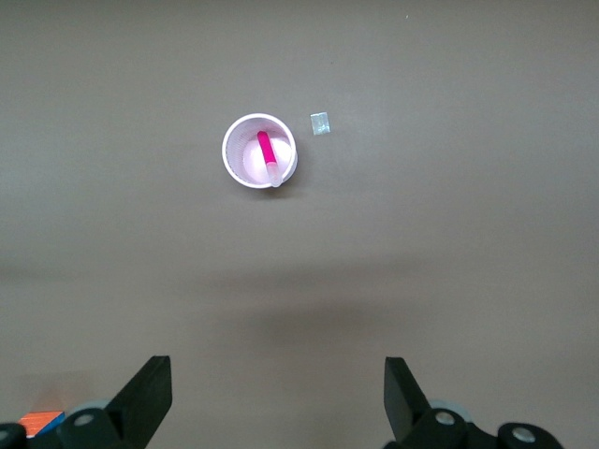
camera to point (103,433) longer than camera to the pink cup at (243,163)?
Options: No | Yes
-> No
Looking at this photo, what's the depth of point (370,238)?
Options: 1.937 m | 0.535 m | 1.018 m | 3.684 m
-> 0.535 m
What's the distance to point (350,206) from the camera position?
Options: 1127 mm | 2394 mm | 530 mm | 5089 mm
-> 530 mm
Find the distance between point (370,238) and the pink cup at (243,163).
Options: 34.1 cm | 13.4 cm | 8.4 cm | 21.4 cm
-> 21.4 cm
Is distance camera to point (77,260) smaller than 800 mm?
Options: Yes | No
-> Yes
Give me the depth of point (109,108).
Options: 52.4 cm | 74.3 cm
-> 52.4 cm
